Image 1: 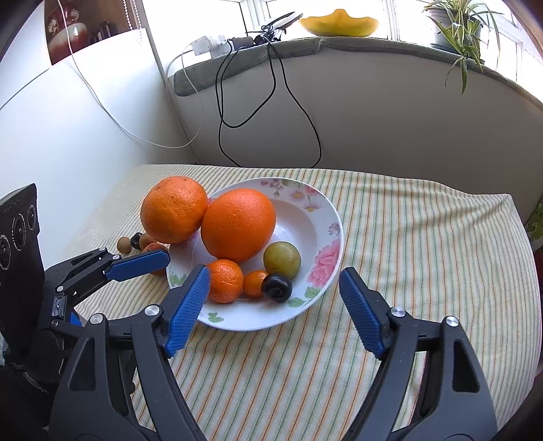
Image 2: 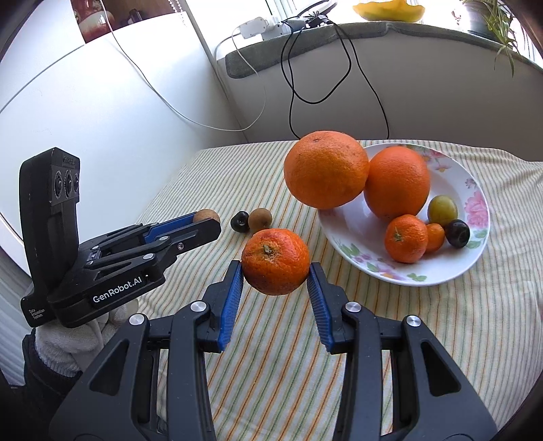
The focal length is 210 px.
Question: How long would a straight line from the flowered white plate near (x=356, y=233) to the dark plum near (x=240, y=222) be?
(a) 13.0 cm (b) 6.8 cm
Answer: (a)

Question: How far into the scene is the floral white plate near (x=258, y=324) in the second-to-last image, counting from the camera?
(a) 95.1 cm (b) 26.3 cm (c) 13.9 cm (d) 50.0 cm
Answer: (c)

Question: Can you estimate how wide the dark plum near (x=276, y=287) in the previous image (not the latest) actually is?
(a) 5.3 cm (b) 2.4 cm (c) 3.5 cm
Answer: (b)

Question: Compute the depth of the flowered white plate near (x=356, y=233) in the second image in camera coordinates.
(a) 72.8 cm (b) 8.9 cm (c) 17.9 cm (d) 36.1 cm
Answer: (c)

